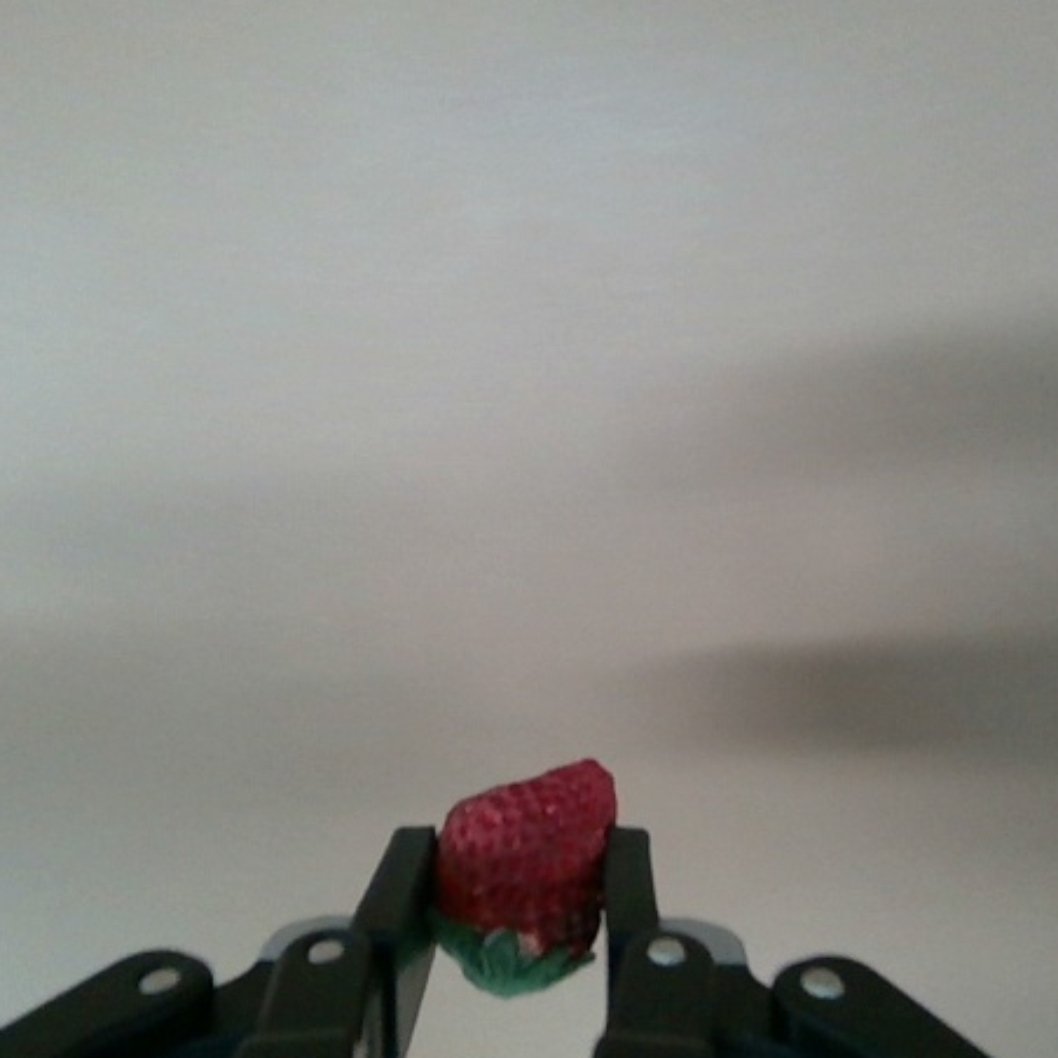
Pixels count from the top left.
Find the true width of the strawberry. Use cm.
2.6 centimeters, roughly.
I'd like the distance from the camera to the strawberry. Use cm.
Around 14.2 centimeters.
